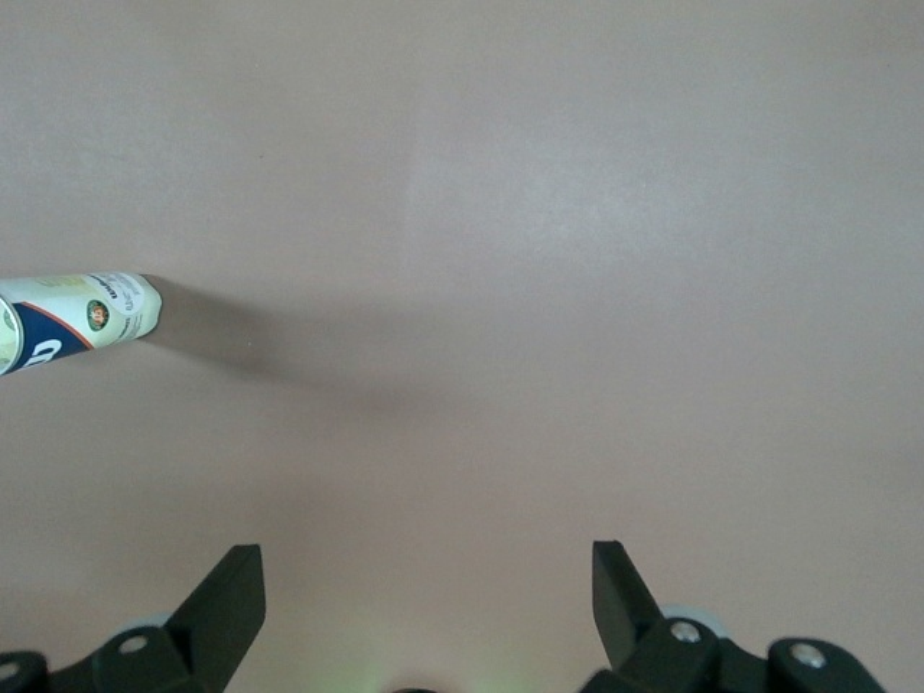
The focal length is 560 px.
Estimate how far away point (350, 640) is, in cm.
68.8
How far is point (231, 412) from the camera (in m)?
0.636
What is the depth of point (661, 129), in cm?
57.7
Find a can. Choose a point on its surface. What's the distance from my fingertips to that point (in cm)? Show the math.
Where the fingertips would meet: pixel (428, 552), depth ≈ 16.4 cm
Can: pixel (72, 314), depth ≈ 46.8 cm
Forward = object depth - fingertip depth = 46.8 - 16.4 = 30.4 cm
Right of the fingertips ≈ -32.1 cm
Down from the fingertips ≈ -8.9 cm
Distance = √(forward² + right² + down²) = √(30.4² + (-32.1)² + (-8.9)²) = 45.1 cm
